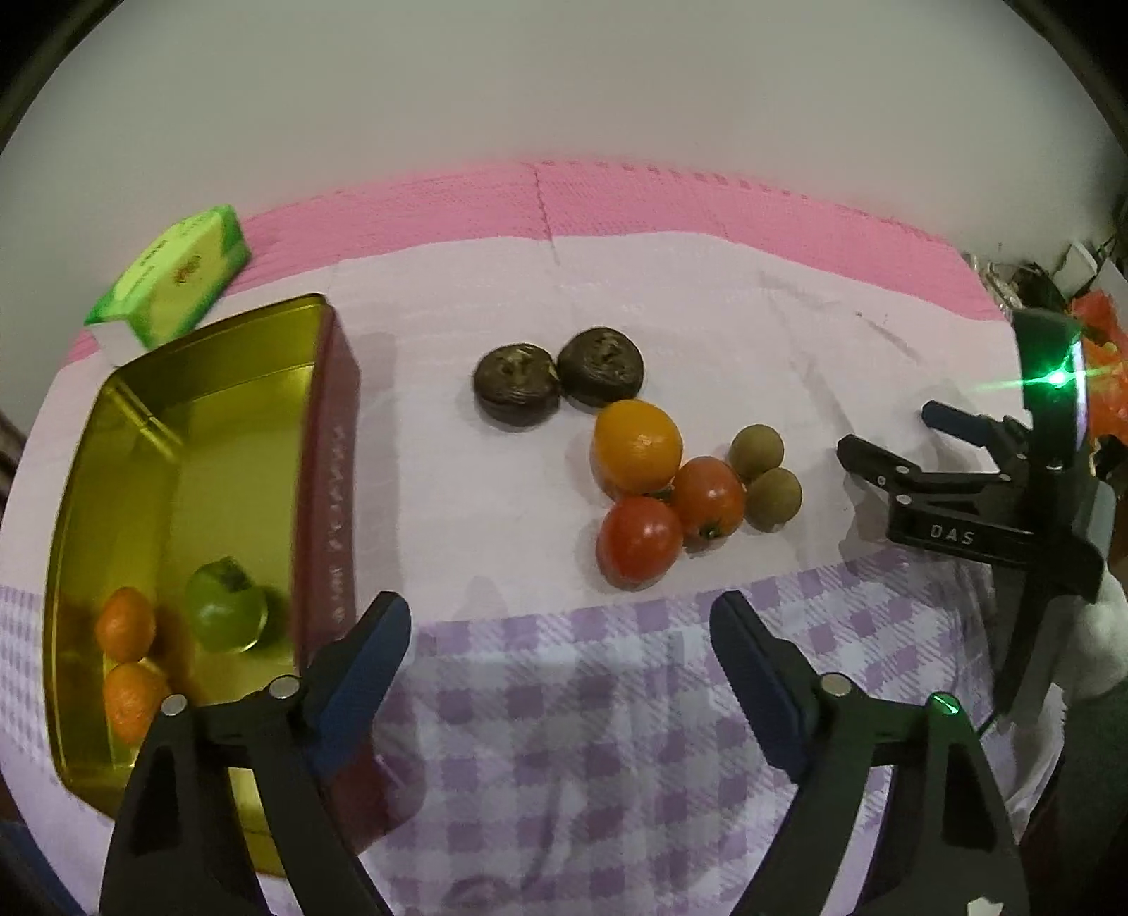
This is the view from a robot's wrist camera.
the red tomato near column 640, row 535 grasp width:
2.9 centimetres.
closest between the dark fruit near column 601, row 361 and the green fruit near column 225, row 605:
The green fruit.
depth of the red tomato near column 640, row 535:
14.8 centimetres.
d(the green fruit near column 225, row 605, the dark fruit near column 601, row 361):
18.6 centimetres.
